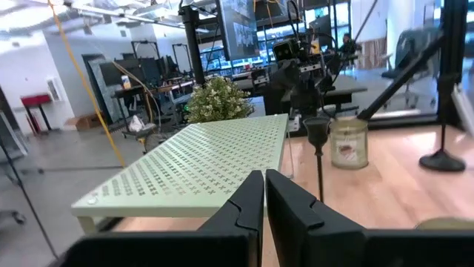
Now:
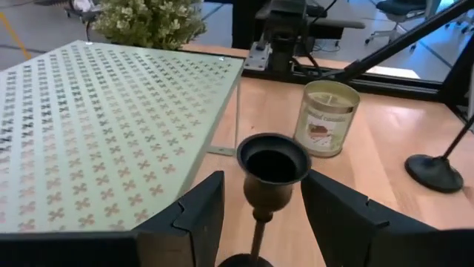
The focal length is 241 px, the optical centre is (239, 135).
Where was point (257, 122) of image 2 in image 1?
[303, 159]
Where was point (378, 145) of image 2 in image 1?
[396, 156]
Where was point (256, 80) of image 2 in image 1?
[295, 138]
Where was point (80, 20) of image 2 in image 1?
[134, 138]
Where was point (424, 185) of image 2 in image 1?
[436, 170]
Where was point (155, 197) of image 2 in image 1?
[271, 152]
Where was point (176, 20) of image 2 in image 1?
[238, 106]
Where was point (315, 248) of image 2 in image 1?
[363, 211]
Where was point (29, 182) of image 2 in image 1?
[218, 158]
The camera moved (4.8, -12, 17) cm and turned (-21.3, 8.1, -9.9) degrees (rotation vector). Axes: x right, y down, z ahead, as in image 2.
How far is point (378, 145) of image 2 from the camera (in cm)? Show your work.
In image 1: (396, 156)
Lens distortion: small
With the camera's turn undone = (396, 156) rotated by (21.3, -8.1, 9.9) degrees = (355, 90)
Disparity in y = 90 - 145 = -55 px
Pixels from centre = 90 - 135 = -45 px
Depth = (focal length * move down - pixels from centre * move ahead) / disparity = (241 * (-12) - (-45) * 17) / (-55) = (-2892 - (-765)) / (-55) = -2127 / (-55) = 38.7 cm
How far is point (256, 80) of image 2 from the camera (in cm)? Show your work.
In image 1: (295, 138)
Lens distortion: small
With the camera's turn undone = (295, 138) rotated by (21.3, -8.1, 9.9) degrees = (269, 53)
Disparity in y = 53 - 80 = -27 px
Pixels from centre = 53 - 135 = -82 px
Depth = (focal length * move down - pixels from centre * move ahead) / disparity = (241 * (-12) - (-82) * 17) / (-27) = (-2892 - (-1394)) / (-27) = -1498 / (-27) = 55.5 cm
